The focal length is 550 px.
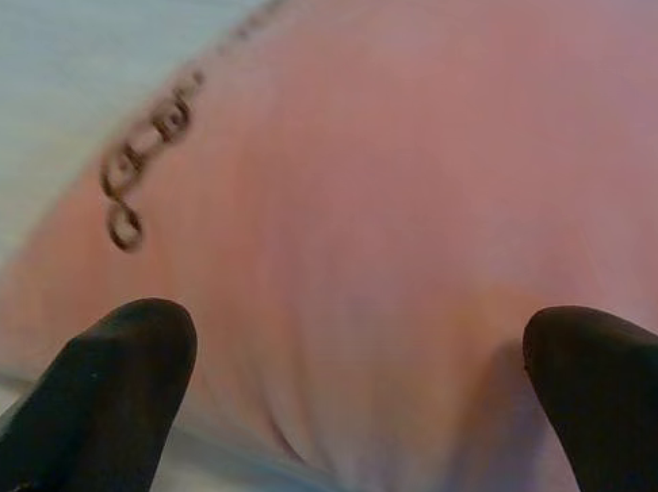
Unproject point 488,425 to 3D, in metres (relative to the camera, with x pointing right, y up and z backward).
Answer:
(0.032, -0.036, -0.110)

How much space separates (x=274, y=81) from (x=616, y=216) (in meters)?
0.091

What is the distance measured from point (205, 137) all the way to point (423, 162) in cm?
6.2

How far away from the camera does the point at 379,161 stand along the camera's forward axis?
128mm

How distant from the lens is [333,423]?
12.2 cm

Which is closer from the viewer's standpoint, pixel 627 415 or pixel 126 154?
pixel 627 415

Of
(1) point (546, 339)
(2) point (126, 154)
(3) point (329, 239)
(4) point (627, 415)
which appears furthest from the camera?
(2) point (126, 154)

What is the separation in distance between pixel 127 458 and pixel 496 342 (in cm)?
7.2

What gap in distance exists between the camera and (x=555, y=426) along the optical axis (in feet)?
0.309

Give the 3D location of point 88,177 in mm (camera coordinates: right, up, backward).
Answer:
(-70, 20, -162)

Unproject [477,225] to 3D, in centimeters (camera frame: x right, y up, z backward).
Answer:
(3.1, 0.4, -11.8)

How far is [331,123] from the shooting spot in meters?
0.133

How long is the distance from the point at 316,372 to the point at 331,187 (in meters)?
0.042

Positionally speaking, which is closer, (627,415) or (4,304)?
(627,415)

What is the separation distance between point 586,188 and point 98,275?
0.409 feet

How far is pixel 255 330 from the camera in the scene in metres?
0.127

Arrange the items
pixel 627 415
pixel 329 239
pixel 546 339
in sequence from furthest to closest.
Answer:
1. pixel 329 239
2. pixel 546 339
3. pixel 627 415

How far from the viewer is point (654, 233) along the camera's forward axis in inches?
4.43

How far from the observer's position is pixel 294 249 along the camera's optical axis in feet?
0.409

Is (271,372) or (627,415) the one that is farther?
(271,372)

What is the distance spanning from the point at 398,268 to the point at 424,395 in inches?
1.08

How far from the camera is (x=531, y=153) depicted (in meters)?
0.123

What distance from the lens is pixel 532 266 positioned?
0.370 feet
